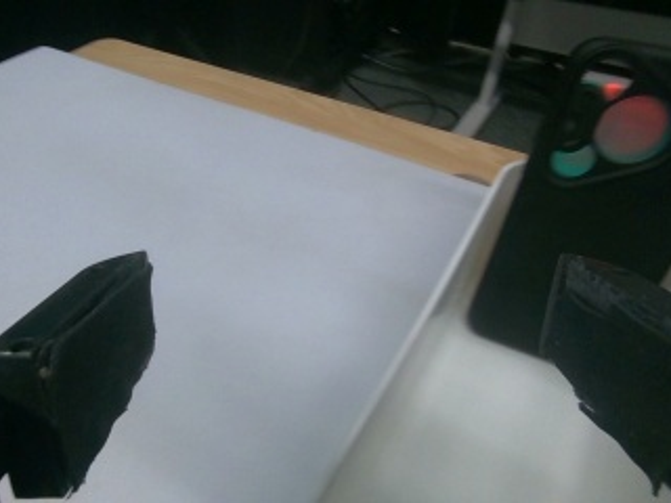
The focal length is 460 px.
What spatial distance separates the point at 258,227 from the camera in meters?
0.342

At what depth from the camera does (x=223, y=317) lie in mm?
284

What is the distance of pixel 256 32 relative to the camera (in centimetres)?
150.9

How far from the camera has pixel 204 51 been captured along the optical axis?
4.966 feet

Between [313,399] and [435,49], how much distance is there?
1705 millimetres

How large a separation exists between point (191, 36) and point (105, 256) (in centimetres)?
141.0

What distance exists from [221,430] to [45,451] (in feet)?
0.615

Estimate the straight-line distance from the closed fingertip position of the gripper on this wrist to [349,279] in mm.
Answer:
199

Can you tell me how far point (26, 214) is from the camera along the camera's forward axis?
1.108 feet

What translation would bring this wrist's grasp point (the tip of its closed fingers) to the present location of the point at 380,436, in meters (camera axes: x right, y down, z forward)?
(0.022, 0.088, 0.122)

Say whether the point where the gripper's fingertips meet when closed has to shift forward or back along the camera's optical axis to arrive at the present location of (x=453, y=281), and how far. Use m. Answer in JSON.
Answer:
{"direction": "forward", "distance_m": 0.100}

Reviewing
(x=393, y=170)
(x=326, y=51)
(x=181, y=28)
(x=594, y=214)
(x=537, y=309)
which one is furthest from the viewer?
(x=326, y=51)

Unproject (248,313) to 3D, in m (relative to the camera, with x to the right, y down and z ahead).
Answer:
(-0.056, 0.039, 0.287)

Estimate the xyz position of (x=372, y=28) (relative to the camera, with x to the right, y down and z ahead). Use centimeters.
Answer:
(15.5, -96.2, 197.1)

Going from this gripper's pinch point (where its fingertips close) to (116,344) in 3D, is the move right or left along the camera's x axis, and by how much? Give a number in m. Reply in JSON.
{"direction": "left", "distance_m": 0.037}

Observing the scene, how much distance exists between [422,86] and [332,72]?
36.7 centimetres

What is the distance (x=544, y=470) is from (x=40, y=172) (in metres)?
0.422

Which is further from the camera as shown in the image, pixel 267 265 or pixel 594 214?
pixel 267 265

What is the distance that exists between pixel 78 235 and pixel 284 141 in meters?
0.196

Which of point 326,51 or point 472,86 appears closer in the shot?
point 326,51

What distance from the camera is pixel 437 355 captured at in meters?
0.270

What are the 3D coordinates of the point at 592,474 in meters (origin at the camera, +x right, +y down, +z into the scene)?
(0.124, 0.108, 0.230)

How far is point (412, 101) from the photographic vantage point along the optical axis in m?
1.760

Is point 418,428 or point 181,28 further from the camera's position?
point 181,28

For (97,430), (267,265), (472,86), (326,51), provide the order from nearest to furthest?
(97,430) < (267,265) < (326,51) < (472,86)

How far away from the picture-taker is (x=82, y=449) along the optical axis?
6.6cm

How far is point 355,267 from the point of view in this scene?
12.57 inches
